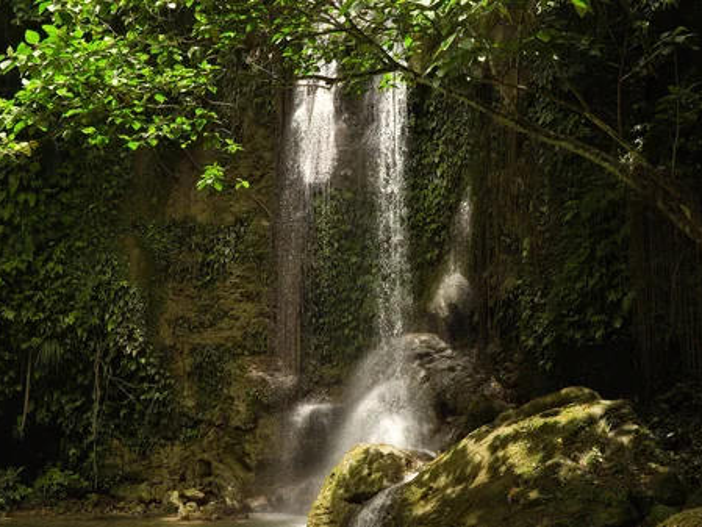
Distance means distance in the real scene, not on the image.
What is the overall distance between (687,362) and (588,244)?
1573 mm

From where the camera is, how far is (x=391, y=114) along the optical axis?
13005 mm

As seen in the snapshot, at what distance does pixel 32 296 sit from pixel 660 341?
8538 millimetres

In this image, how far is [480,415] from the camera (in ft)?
31.1

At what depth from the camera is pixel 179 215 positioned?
13.6 metres

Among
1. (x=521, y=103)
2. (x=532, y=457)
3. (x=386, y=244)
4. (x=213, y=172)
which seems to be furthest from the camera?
(x=386, y=244)

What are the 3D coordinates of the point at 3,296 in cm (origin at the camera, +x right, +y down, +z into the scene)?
(-480, 45, 1284)

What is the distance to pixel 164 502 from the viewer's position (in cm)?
1179

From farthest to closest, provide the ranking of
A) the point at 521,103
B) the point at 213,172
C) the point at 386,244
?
1. the point at 386,244
2. the point at 521,103
3. the point at 213,172

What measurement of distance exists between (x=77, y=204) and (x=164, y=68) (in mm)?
6159

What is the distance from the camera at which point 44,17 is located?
12859 mm

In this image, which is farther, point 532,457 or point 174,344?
point 174,344

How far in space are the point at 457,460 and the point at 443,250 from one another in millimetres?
4621

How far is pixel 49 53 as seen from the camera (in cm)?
719

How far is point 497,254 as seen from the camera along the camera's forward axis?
10.9m

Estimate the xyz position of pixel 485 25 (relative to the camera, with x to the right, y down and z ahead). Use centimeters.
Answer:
(100, -177, 683)

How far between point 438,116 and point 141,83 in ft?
18.2

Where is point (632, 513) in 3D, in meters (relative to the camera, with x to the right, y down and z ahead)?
(1.98, 1.76, 6.41)

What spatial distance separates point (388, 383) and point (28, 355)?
515cm

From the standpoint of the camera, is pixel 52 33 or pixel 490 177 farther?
pixel 490 177

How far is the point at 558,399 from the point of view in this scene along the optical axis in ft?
26.1

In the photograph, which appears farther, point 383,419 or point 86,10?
point 383,419

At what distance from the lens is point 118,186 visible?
1361 cm
